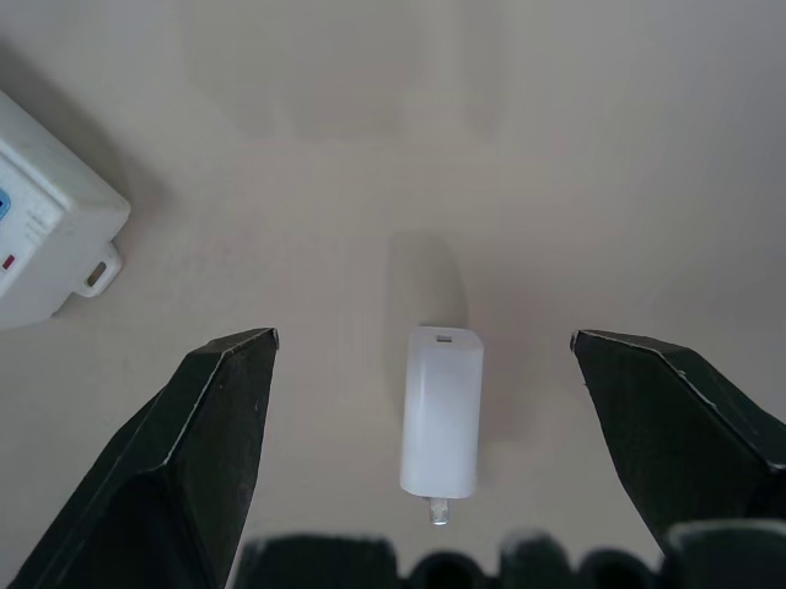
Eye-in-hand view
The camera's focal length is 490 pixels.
[request] Okay, and how long is the white charger at pixel x=446, y=356? No need to be exact.
[reply] It comes to about 7 cm.
[request] I'd like to know the width of the white charger at pixel x=446, y=356. No need to be exact.
[reply] Roughly 2 cm.
